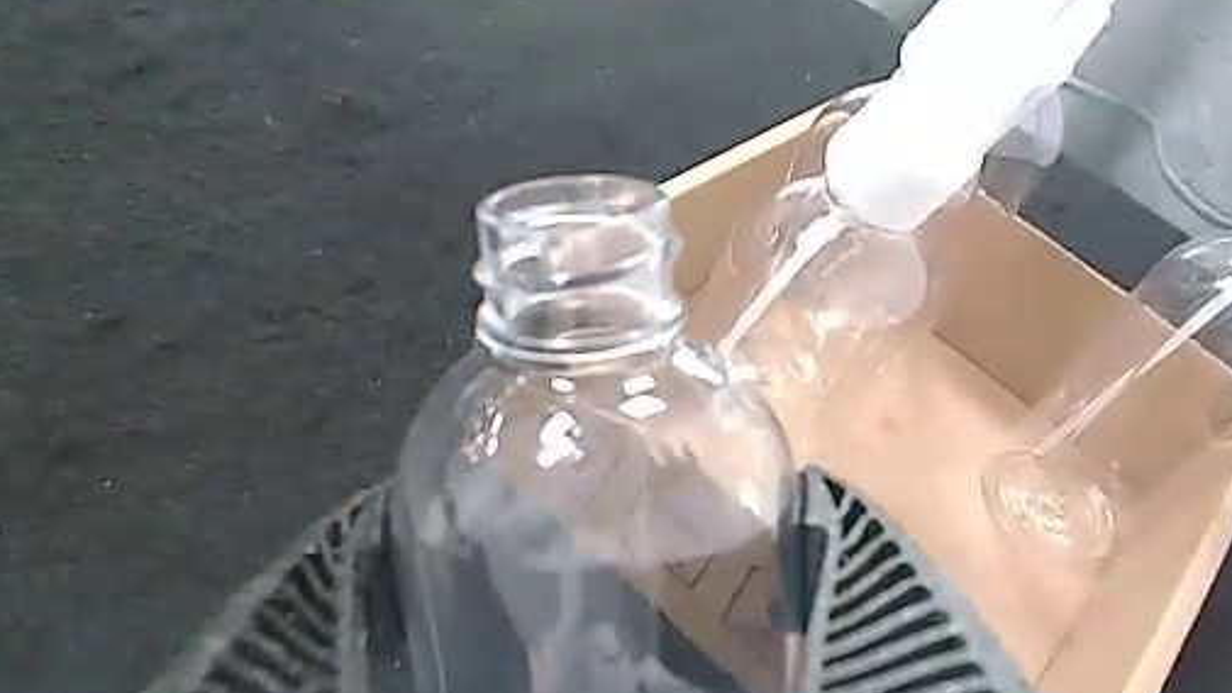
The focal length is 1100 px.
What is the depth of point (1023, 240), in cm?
30.3
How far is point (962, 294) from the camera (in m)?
0.321
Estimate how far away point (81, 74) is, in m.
0.312
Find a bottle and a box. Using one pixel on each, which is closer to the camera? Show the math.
Bottle: pixel (596, 486), depth ≈ 10.7 cm
Box: pixel (1094, 638), depth ≈ 24.6 cm
Comparison: 10.7 < 24.6
Closer: bottle
